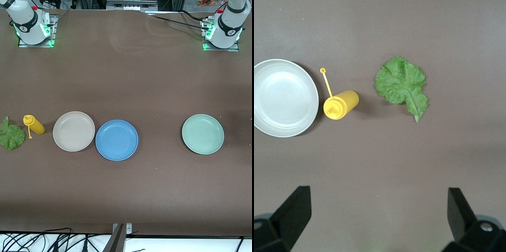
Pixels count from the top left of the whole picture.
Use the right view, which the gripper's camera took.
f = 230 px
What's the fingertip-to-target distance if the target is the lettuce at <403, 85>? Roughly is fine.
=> 43 cm
